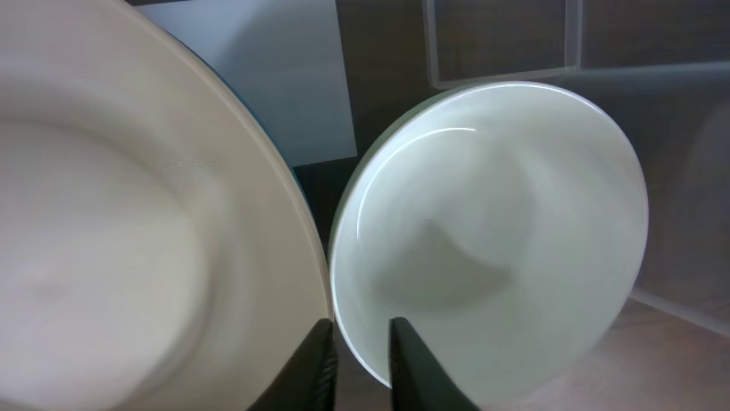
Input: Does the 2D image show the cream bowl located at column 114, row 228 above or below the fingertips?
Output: above
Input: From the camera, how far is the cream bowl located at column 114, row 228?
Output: 13.5 cm
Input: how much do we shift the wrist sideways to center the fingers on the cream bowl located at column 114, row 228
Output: 9.2 cm left
